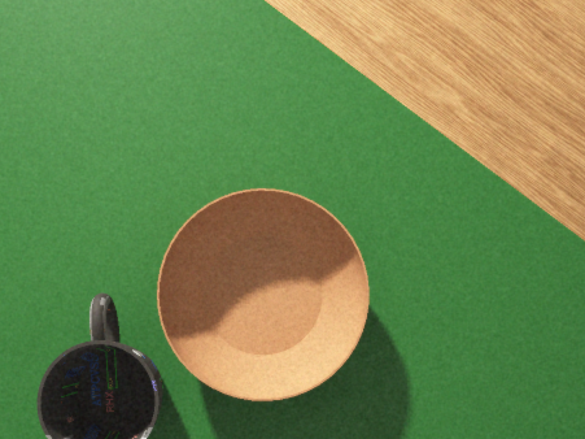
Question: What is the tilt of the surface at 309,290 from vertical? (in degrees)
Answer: 90

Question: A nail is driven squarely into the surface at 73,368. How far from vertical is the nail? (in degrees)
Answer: 83

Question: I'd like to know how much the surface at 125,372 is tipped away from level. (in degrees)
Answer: 0

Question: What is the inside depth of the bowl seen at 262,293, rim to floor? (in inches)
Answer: 1.3

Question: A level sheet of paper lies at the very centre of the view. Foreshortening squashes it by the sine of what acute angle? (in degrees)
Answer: 81

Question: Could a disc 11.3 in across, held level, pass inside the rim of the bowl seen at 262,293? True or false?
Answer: false

